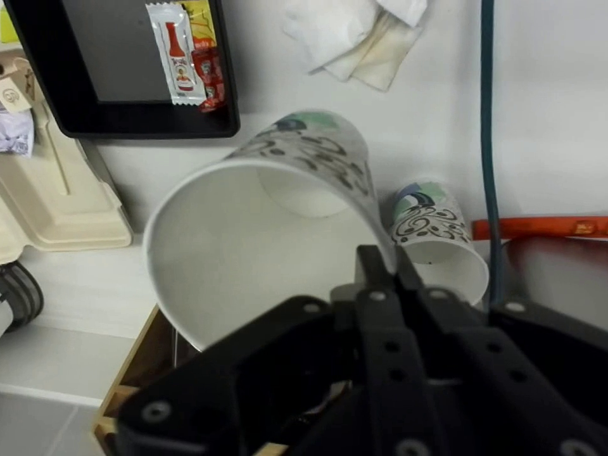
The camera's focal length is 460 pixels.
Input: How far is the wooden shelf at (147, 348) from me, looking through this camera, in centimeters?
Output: Approximately 53.4 cm.
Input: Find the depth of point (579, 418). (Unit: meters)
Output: About 0.077 m from the camera.
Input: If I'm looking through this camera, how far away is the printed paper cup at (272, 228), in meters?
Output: It's 0.239 m away.
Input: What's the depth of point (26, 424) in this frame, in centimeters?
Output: It's 61.5 cm away.
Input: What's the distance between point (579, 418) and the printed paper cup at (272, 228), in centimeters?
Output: About 17.6 cm.
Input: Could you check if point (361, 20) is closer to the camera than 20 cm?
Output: nope
